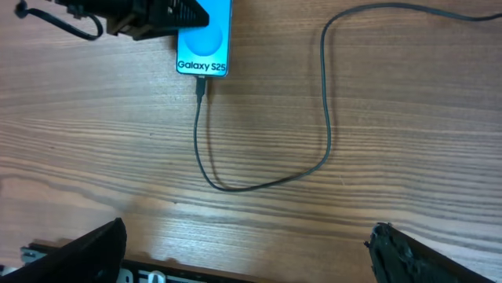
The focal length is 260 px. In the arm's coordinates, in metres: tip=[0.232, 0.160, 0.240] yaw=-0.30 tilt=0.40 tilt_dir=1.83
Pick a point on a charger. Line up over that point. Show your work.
Charger: pixel (234, 189)
Where the gripper would land: (291, 150)
Offset right in the picture ≈ -0.078 m
Offset up in the picture ≈ -0.058 m
Picture right, in the arm's axes = (cos(yaw), sin(yaw)) = (cos(-0.30), sin(-0.30)) = (0.955, -0.296)
Picture up, in the arm's axes = (-sin(yaw), cos(yaw)) = (0.296, 0.955)
Move = offset right · picture right + offset up · picture up = -0.078 · (0.955, -0.296) + (-0.058) · (0.296, 0.955) = (-0.092, -0.032) m
Target = tip + move = (0.232, 0.160) + (-0.092, -0.032) = (0.140, 0.128) m
Distance to move = √((-0.092)² + (-0.032)²) = 0.097 m
Lined up before moving (within 0.02 m)? 0.097 ≥ 0.02, so no
